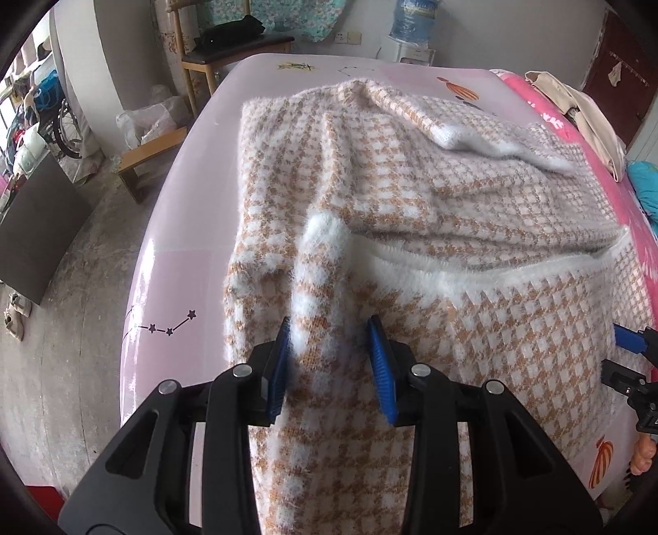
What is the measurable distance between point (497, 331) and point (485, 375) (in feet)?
0.081

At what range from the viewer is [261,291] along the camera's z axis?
0.407 feet

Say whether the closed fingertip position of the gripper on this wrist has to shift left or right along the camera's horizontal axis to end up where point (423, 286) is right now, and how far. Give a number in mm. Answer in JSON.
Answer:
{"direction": "right", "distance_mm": 47}

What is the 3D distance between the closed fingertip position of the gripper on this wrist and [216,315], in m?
0.065

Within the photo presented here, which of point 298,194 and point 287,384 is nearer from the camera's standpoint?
point 287,384

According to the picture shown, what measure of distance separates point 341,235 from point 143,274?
5.49 inches

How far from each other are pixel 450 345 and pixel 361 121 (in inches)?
6.50

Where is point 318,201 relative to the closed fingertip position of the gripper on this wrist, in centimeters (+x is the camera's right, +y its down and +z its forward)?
(-0.6, -6.8, 0.4)

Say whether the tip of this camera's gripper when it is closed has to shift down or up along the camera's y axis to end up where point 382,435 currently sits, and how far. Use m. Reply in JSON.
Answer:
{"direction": "down", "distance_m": 0.042}

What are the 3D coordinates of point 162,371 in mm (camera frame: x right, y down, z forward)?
(-98, 64, 113)

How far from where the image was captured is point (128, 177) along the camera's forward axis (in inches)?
26.63

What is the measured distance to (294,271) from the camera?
120mm

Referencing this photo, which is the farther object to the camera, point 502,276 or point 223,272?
point 223,272

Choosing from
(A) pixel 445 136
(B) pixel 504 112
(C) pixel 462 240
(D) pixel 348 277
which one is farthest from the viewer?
(B) pixel 504 112

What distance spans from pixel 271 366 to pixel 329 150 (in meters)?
0.136

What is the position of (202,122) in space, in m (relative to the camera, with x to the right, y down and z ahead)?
(-0.149, -0.161, 0.231)

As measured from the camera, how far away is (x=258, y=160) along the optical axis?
0.155 meters

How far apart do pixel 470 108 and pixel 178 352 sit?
0.344 meters

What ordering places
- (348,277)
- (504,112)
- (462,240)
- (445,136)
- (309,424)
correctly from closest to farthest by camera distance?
(309,424) → (348,277) → (462,240) → (445,136) → (504,112)

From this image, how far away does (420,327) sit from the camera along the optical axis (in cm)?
11.7

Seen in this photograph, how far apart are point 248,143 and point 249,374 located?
0.159 meters

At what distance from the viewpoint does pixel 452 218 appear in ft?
0.439

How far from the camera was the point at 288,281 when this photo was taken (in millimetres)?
127

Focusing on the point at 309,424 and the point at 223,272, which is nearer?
the point at 309,424

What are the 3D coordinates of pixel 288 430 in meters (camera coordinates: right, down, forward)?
(-0.017, 0.067, 0.084)

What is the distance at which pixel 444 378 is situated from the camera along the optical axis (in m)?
0.071

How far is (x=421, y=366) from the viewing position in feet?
0.255
